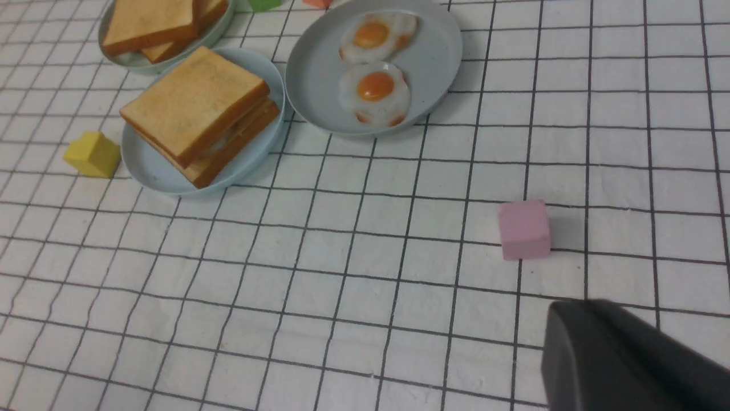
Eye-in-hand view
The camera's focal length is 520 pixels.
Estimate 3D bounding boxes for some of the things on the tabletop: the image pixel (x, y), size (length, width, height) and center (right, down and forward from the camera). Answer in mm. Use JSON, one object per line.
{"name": "pink block", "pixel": [524, 228], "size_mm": [35, 34, 38], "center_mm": [121, 22, 395]}

